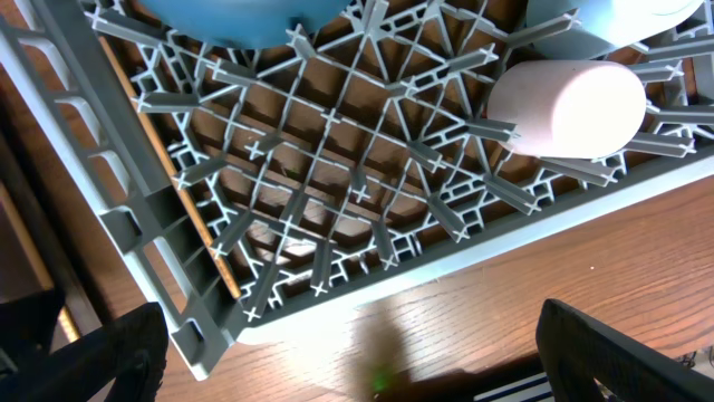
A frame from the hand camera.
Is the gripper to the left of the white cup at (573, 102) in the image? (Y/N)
Y
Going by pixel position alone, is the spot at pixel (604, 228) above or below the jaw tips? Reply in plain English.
In the picture, the spot at pixel (604, 228) is above the jaw tips.
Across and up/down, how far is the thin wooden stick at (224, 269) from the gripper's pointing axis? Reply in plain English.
Shift 119 millimetres to the left and 125 millimetres down.
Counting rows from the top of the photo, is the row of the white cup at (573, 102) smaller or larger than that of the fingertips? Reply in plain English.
The row number is smaller for the white cup at (573, 102).
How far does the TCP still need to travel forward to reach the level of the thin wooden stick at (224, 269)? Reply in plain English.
202 millimetres or so.
